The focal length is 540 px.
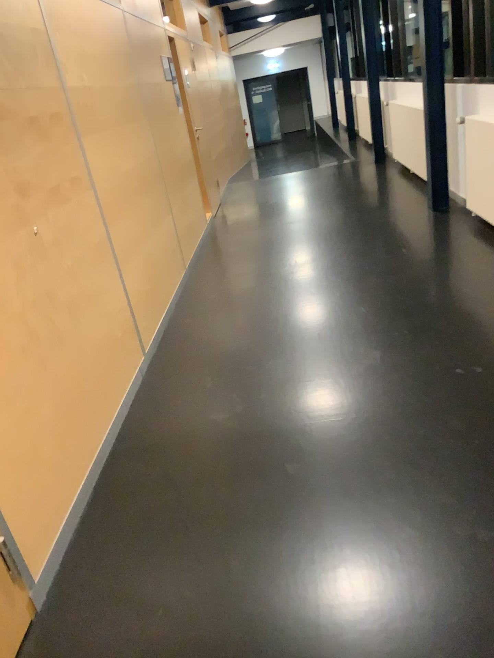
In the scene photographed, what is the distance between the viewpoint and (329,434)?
230 centimetres

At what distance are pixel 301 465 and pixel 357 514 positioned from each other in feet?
1.15

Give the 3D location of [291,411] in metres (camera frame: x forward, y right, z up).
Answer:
(2.51, 0.21, -0.41)

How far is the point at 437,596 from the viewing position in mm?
1523

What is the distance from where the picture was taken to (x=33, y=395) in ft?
6.21

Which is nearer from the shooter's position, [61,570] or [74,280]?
[61,570]

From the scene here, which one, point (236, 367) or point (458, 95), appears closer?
point (236, 367)

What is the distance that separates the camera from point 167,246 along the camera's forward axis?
4.17 metres

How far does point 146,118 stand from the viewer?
13.7ft

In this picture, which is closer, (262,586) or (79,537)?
(262,586)

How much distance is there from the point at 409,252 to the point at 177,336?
6.27 feet

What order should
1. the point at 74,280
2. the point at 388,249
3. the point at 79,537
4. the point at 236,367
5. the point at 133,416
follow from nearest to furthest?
the point at 79,537 → the point at 74,280 → the point at 133,416 → the point at 236,367 → the point at 388,249

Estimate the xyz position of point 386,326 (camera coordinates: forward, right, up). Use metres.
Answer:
(3.10, 0.80, -0.03)

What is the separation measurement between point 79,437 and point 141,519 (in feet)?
1.40

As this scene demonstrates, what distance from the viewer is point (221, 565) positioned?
1.77 meters

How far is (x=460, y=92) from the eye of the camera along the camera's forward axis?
445 cm

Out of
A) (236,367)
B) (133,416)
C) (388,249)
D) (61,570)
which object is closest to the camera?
(61,570)

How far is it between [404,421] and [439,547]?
2.21 ft

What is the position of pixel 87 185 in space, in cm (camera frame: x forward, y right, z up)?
(269, -78, 68)

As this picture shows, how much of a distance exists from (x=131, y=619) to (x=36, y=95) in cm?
205

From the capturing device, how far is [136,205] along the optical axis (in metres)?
3.50

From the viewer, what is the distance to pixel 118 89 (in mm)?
3477

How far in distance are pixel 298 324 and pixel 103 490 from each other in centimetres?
160
